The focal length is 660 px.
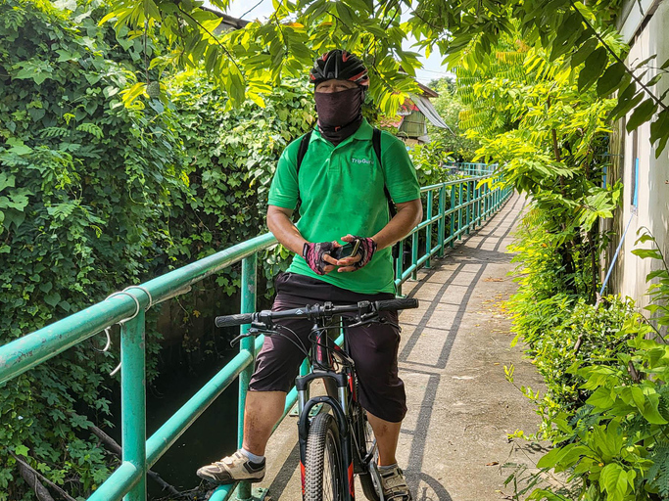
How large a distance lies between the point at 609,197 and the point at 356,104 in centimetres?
301

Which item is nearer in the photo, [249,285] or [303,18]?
[303,18]

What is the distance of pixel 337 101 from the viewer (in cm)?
256

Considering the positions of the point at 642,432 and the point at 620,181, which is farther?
the point at 620,181

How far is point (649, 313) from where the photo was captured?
3377mm

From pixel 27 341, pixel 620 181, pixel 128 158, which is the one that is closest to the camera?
pixel 27 341

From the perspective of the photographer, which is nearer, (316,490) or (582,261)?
(316,490)

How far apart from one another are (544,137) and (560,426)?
3.51m

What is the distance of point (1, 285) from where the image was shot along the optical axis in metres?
6.19

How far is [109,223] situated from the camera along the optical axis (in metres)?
7.28

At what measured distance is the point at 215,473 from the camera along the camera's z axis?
8.14 feet

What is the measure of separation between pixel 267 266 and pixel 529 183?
3.77 meters

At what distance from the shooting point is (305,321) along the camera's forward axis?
253 centimetres

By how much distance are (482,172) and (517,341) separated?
19654mm

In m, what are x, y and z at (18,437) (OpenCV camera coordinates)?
(-2.78, 1.65, 5.86)

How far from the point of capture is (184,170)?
8643 mm

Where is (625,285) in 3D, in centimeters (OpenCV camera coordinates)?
(191, 23, 436)

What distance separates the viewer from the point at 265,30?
103 inches

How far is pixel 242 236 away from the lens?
9327 millimetres

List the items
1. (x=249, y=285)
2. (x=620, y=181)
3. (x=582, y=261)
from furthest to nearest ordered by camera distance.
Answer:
(x=582, y=261) → (x=620, y=181) → (x=249, y=285)

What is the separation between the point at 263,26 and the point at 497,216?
18.2 m

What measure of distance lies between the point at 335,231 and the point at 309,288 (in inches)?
9.7

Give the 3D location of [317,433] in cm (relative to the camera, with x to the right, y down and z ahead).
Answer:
(-5, 60, 217)
